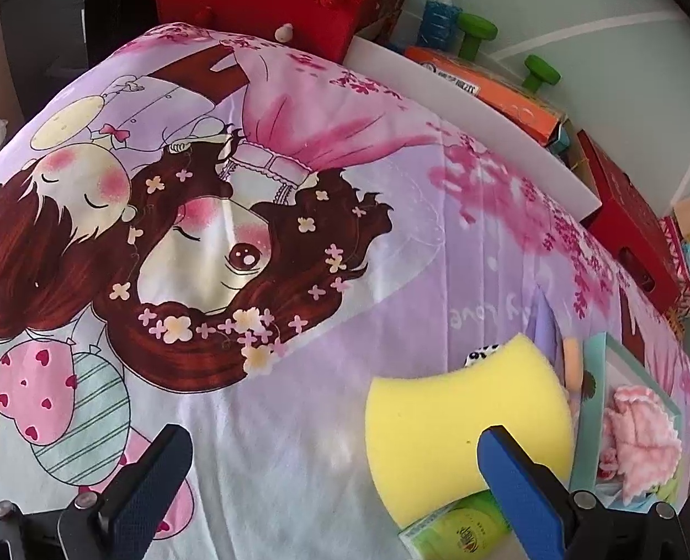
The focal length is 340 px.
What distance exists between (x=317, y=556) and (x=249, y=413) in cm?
8.8

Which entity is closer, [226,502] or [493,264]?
[226,502]

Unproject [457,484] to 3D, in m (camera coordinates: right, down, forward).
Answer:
(0.053, 0.091, 0.128)

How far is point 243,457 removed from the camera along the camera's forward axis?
0.148 meters

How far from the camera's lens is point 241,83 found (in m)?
0.269

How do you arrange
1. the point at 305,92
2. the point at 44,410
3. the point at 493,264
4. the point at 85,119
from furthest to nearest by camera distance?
the point at 305,92
the point at 493,264
the point at 85,119
the point at 44,410

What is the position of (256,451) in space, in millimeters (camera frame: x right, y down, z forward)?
(-44, 85, 151)

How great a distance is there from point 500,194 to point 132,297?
0.343m

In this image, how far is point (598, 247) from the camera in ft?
1.273

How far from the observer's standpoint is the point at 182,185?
0.203 meters

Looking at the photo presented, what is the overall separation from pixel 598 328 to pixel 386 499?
328mm

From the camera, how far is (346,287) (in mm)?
211

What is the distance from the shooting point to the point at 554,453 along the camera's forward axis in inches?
4.74

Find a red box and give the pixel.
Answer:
[626,228]

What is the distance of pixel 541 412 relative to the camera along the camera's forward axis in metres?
0.129

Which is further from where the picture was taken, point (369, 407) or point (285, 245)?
point (285, 245)

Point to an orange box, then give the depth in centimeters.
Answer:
(493,90), 37.0 centimeters

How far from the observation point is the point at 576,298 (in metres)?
0.309

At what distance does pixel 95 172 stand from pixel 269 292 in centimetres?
15.0
